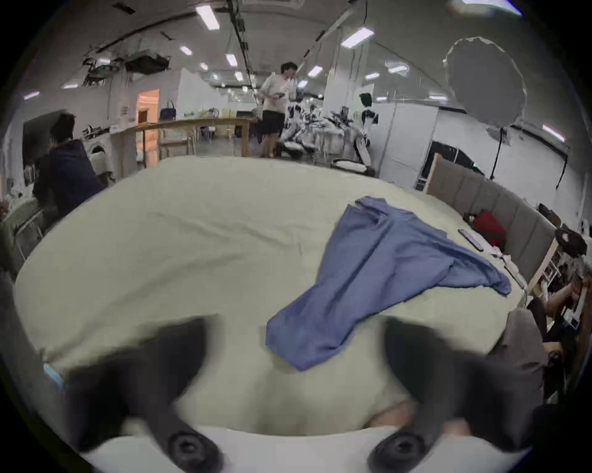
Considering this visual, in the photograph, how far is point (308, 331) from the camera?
168 millimetres

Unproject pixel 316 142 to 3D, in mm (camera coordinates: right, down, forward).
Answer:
(569, -2666, 4450)

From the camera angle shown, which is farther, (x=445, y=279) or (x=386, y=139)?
(x=386, y=139)

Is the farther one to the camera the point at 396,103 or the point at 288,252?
the point at 396,103

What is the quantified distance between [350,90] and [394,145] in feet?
11.290

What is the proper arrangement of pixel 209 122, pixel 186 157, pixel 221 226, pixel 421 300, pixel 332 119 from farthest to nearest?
pixel 332 119 → pixel 209 122 → pixel 186 157 → pixel 221 226 → pixel 421 300

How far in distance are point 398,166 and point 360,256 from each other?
10.936 ft

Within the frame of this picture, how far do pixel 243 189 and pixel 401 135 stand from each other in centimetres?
341.5

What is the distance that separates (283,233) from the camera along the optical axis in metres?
0.330

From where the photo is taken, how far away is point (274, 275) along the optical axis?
0.238 m

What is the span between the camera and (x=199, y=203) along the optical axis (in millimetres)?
387

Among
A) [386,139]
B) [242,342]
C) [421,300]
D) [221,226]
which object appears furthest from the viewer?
[386,139]

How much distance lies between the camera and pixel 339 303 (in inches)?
8.10

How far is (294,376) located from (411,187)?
3287 millimetres

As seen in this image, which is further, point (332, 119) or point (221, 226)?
point (332, 119)

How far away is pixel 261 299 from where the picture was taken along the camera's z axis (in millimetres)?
201

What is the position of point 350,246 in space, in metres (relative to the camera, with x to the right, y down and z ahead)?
(0.098, 0.017, 0.310)

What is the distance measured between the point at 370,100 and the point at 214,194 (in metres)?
2.801

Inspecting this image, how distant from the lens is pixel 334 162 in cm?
259.1

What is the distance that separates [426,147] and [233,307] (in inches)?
129.69

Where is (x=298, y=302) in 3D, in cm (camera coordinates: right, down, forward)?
(0.2, 7.8, 19.8)

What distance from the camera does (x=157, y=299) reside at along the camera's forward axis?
16.3 centimetres

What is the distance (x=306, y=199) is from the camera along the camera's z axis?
506mm
